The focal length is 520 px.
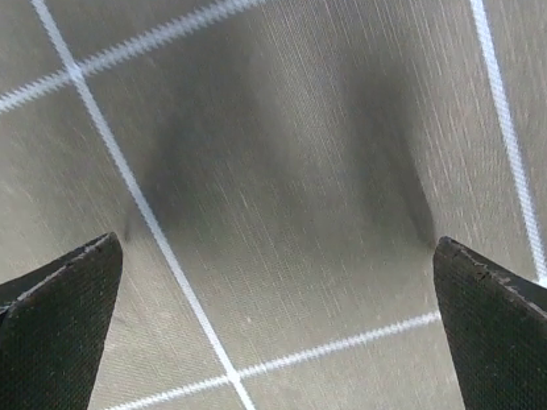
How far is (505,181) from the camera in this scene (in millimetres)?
144

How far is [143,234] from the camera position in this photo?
0.514ft

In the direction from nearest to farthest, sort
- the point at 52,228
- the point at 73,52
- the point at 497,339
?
the point at 497,339
the point at 73,52
the point at 52,228

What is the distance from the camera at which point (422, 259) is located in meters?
0.154

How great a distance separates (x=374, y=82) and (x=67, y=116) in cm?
8.5

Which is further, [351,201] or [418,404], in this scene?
[418,404]

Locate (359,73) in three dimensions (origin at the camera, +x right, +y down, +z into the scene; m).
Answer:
(0.023, -0.035, 0.135)

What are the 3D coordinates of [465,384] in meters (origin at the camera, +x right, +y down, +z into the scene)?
(0.047, 0.044, 0.126)

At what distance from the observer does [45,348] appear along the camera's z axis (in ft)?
0.346

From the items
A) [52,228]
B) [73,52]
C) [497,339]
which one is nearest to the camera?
[497,339]

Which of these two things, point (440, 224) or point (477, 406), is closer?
point (477, 406)

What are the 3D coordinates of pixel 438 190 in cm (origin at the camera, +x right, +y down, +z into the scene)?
(4.7, -0.4, 14.6)

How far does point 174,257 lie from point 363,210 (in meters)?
0.059

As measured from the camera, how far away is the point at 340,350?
0.168 m

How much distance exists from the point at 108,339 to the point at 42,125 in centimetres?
7.2

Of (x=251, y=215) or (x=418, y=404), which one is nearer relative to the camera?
(x=251, y=215)

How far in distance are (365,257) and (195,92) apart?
69mm

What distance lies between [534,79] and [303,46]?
0.202ft

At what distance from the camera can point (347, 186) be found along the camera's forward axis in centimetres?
14.7

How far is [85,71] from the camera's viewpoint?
0.457ft

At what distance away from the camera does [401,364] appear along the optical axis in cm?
16.9

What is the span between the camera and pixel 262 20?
13.2 cm

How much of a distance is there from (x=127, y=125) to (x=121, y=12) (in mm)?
30
